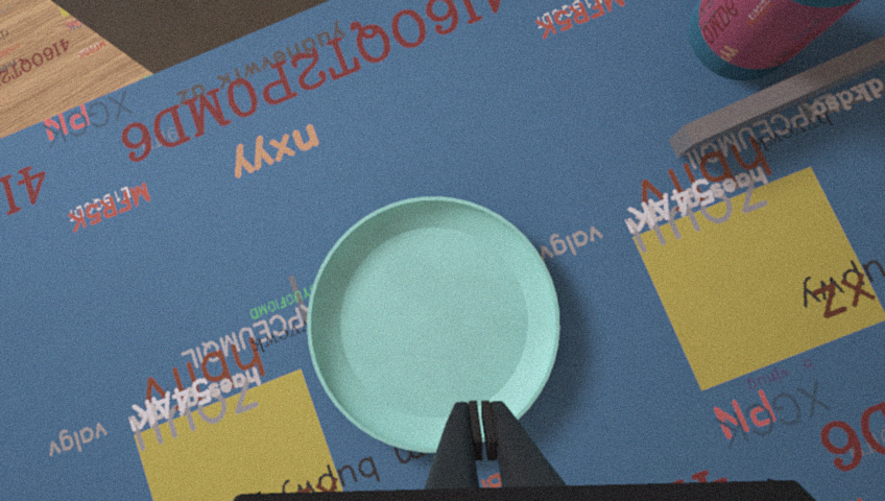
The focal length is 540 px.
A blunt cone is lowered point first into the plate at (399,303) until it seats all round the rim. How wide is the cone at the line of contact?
13.1cm
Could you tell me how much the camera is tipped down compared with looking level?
82°
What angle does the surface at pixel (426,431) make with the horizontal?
30°
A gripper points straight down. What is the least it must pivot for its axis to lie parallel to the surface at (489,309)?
90°
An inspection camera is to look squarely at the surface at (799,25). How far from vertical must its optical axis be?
90°
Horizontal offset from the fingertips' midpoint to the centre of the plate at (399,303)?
3.5cm
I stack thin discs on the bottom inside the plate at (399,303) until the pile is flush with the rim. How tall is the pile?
1.1cm
